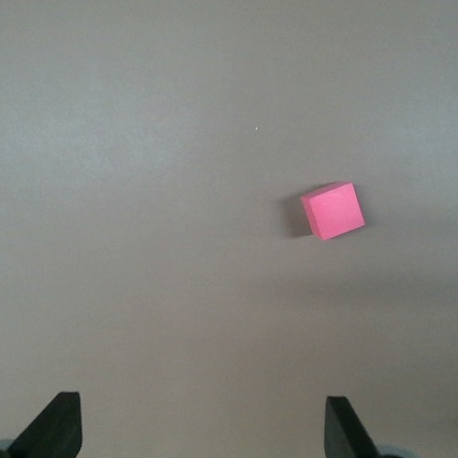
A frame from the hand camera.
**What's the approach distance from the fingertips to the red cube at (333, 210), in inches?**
15.3 inches more.

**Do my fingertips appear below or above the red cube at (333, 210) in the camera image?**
In the camera image, the fingertips are below the red cube at (333, 210).

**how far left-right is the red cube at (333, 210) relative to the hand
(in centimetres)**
Should be 14.4 centimetres right.

